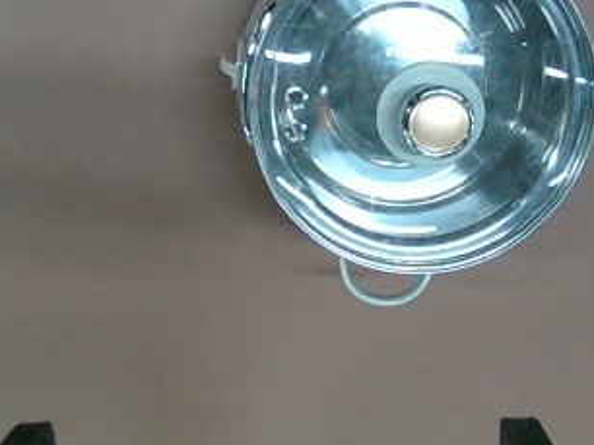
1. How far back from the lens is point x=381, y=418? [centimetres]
72.8 cm
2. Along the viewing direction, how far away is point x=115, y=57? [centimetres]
62.0 cm
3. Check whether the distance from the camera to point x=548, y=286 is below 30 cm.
no
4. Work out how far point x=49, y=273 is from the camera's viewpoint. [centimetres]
67.9 cm
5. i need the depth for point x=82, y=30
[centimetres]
61.3 cm
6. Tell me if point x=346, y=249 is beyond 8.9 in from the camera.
yes
